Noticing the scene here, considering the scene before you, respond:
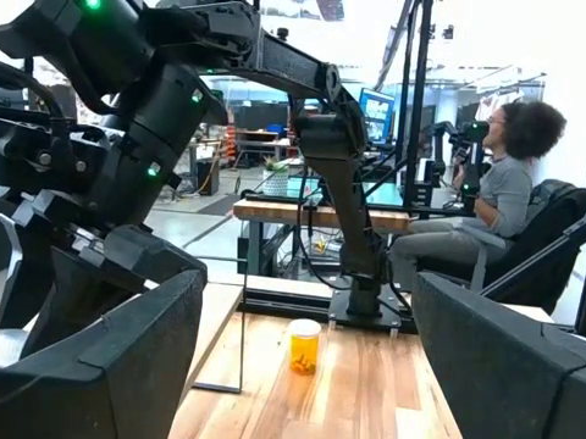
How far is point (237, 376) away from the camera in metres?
0.59

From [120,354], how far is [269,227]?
78.31 inches

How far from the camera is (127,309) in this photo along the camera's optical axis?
77 mm

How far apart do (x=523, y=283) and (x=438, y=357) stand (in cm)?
70.6

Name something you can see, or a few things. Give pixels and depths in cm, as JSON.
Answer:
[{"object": "person", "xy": [497, 194], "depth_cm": 172.6}]

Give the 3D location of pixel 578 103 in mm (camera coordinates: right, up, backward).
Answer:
(2562, 1049, -3614)

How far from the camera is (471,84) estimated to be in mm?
4364

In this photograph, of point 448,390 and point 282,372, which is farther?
point 282,372

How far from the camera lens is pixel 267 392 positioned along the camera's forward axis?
0.56m

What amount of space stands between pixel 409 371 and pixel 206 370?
0.32m

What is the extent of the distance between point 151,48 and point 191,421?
44.0cm

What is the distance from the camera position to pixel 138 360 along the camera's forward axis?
67mm

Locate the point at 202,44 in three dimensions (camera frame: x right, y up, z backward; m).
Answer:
(-0.060, 0.116, -0.260)

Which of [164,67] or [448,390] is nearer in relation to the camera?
[448,390]

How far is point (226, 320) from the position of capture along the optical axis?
0.45 metres

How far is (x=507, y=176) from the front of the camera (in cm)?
171.3

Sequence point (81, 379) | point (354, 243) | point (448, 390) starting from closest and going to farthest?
1. point (81, 379)
2. point (448, 390)
3. point (354, 243)

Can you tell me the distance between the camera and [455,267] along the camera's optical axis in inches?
69.63
